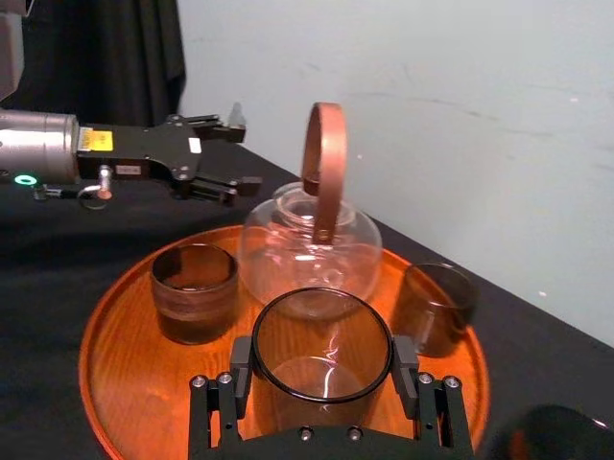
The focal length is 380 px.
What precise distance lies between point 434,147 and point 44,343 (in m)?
0.461

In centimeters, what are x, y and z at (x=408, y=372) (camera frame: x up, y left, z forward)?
(-5.8, -4.2, 16.1)

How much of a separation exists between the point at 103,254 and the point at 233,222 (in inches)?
6.43

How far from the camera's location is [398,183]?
536mm

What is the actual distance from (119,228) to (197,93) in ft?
1.846

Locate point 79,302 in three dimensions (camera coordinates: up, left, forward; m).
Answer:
(-0.062, 0.214, 0.350)

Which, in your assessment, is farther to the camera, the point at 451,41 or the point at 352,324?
the point at 451,41

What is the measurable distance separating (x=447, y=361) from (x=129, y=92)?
94.6 centimetres

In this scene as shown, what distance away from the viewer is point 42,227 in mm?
453

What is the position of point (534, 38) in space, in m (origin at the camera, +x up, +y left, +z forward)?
(0.196, -0.224, 0.370)

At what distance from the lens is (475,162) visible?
0.446m

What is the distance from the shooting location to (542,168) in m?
0.394

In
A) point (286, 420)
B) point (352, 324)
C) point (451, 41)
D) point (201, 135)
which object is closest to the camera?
point (286, 420)

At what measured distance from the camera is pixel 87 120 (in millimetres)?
979

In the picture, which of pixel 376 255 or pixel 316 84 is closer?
pixel 376 255

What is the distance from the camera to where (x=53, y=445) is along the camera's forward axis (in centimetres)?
23.6

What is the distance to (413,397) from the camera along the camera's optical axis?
15.2 centimetres

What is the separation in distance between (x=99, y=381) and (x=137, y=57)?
86.0 cm

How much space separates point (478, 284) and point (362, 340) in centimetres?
31.4

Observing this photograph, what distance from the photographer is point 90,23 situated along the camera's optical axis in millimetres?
892

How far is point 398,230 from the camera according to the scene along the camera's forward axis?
1.822 feet

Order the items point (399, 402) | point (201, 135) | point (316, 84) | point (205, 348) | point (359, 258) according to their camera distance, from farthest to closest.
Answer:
point (316, 84)
point (201, 135)
point (359, 258)
point (205, 348)
point (399, 402)
